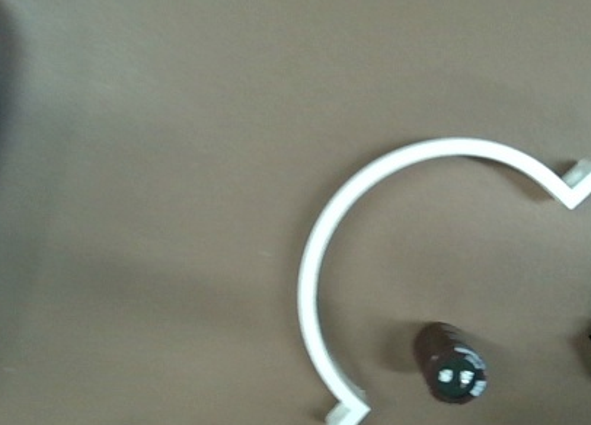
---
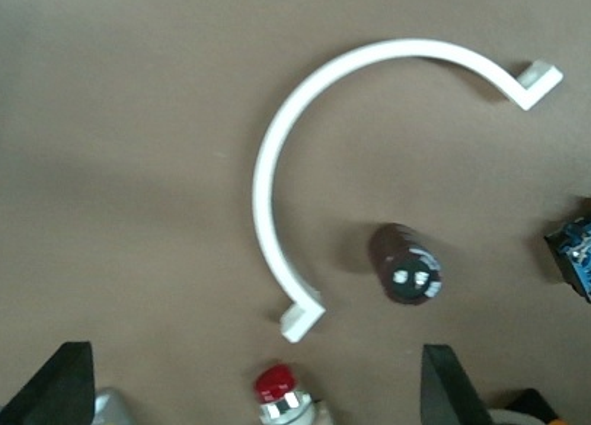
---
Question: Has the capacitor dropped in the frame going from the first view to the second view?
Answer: No

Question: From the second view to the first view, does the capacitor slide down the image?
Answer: Yes

